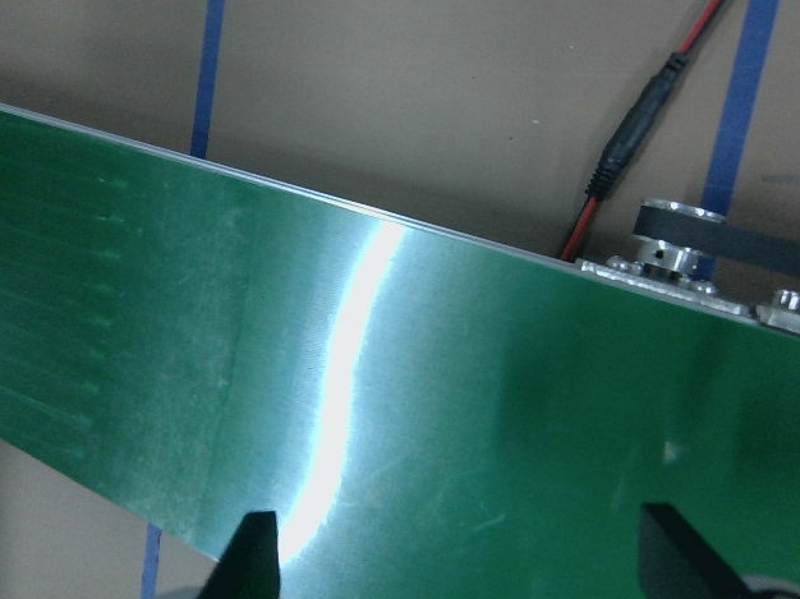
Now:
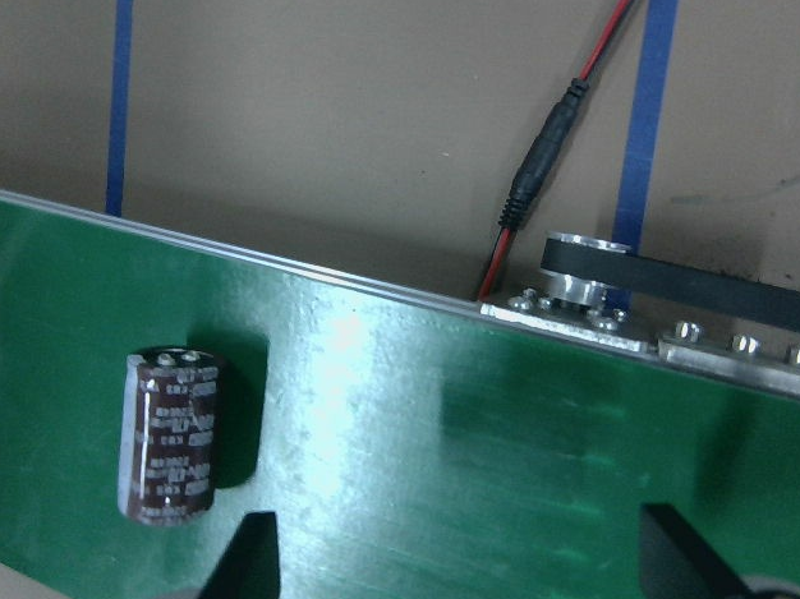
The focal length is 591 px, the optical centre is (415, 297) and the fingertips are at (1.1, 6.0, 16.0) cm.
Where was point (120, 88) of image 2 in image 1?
[211, 43]
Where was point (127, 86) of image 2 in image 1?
[218, 40]
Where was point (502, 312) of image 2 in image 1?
[603, 271]
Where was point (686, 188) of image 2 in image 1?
[779, 167]
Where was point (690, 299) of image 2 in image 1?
[789, 269]
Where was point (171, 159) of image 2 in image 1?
[259, 113]
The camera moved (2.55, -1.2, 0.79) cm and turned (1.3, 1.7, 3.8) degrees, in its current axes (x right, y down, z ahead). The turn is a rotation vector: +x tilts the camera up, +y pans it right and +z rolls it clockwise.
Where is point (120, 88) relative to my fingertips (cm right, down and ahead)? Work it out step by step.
In image 1: (211, 43)
Lens distortion: small
Without the rotation = (211, 43) rotated by (-1.3, -1.7, -3.8) degrees = (177, 71)
Shift in x = 177 - 120 = 57 px
Pixels from centre = 177 - 415 = -238 px
Depth = (focal length · move right - pixels from centre · move ahead) / shift = (591 · 2.55 - (-238) · 0.79) / 57 = (1507.05 - (-188.02)) / 57 = 1695.07 / 57 = 29.7 cm
Right of the camera = (x - centre x) · depth / focal length = (120 - 415) · 29.7 / 591 = -14.8 cm
Down from the camera = (y - centre y) · depth / focal length = (88 - 297) · 29.7 / 591 = -10.5 cm
Offset = (right, down, depth) - fingertips = (-14.8, -10.5, 29.7) - (1.1, 6.0, 16.0) = (-15.9, -16.5, 13.7) cm
Between the fingers? no
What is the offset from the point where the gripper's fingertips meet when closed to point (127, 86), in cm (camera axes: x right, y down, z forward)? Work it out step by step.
In image 1: (218, 40)
Lens distortion: small
Without the rotation = (218, 40) rotated by (-1.3, -1.7, -3.8) degrees = (184, 67)
Shift in x = 184 - 127 = 57 px
Pixels from centre = 184 - 415 = -231 px
Depth = (focal length · move right - pixels from centre · move ahead) / shift = (591 · 2.55 - (-231) · 0.79) / 57 = (1507.05 - (-182.49)) / 57 = 1689.54 / 57 = 29.6 cm
Right of the camera = (x - centre x) · depth / focal length = (127 - 415) · 29.6 / 591 = -14.4 cm
Down from the camera = (y - centre y) · depth / focal length = (86 - 297) · 29.6 / 591 = -10.6 cm
Offset = (right, down, depth) - fingertips = (-14.4, -10.6, 29.6) - (1.1, 6.0, 16.0) = (-15.5, -16.6, 13.6) cm
Between the fingers? no
